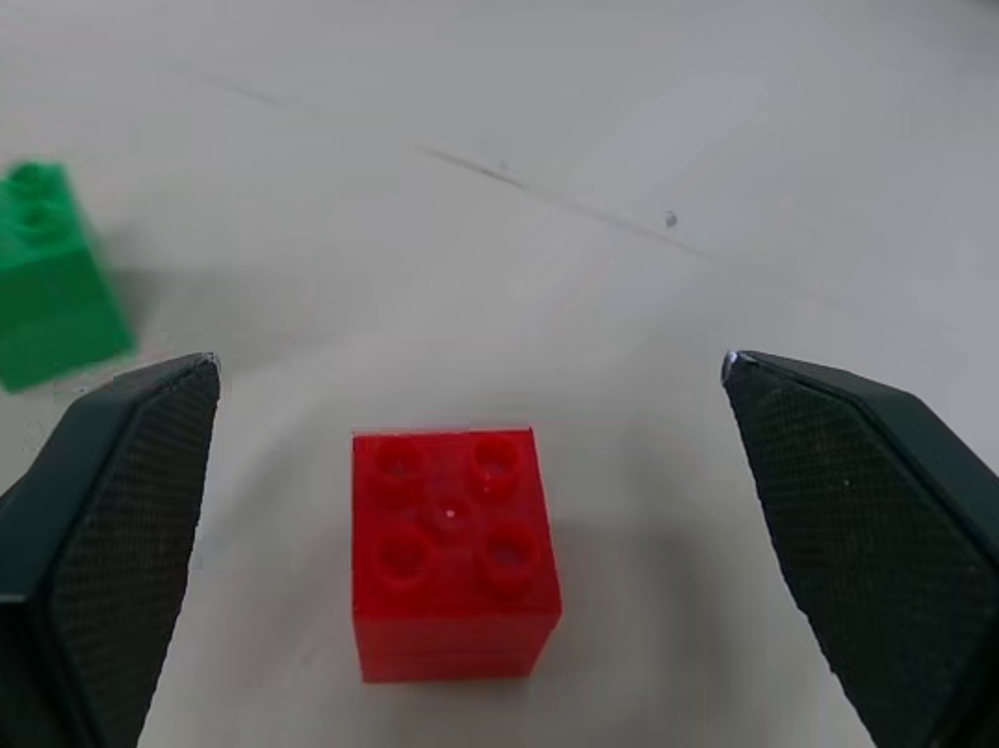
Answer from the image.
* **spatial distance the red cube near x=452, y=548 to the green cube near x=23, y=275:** 4.2 in
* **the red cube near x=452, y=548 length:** 1.7 in
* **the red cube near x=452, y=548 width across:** 1.2 in
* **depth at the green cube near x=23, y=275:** 6.0 in
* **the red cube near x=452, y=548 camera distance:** 4.4 in
